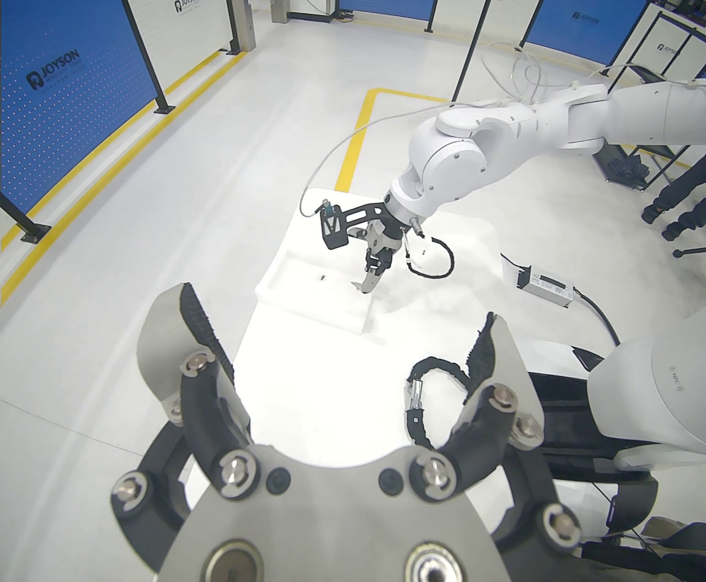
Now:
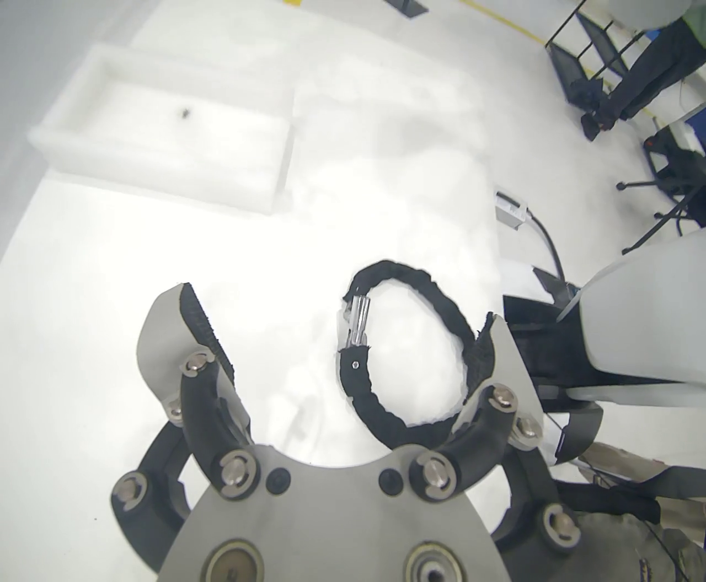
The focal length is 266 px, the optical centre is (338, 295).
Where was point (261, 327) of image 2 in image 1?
[362, 395]
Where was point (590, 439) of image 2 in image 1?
[645, 512]
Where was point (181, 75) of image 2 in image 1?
[318, 259]
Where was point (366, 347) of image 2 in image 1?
[421, 409]
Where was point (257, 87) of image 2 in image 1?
[357, 263]
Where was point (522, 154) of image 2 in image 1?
[565, 237]
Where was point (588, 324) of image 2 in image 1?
[592, 400]
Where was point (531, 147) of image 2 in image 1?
[574, 230]
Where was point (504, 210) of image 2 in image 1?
[550, 291]
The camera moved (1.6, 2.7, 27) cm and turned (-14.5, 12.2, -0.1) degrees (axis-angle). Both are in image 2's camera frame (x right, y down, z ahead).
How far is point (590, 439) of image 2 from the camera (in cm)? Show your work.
In image 1: (645, 512)
Lens distortion: too large to triangulate
Estimated depth: about 69.2 cm
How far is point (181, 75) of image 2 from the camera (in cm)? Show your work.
In image 1: (318, 259)
Lens distortion: too large to triangulate
Estimated depth: about 30.5 cm
